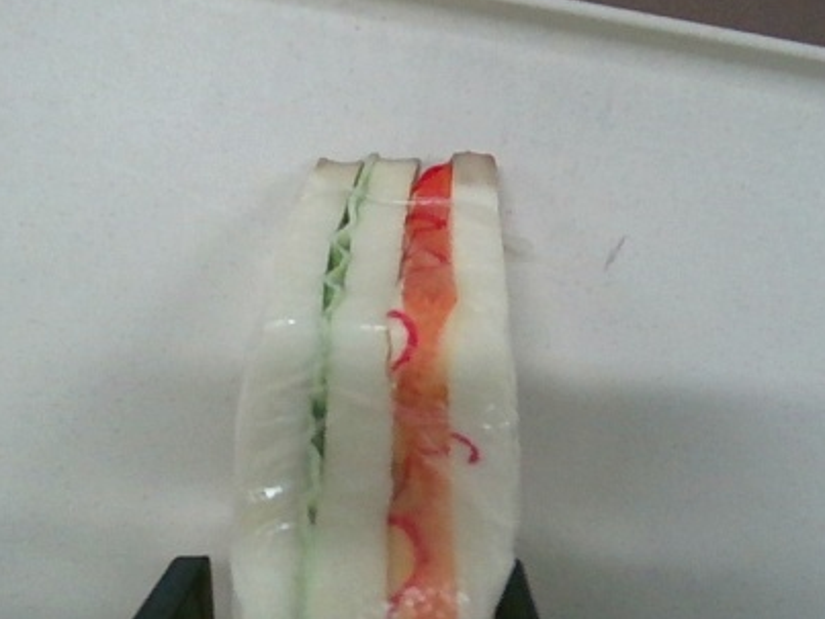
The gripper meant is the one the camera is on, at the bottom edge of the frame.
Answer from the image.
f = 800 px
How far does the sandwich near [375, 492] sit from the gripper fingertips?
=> 3.6 cm.
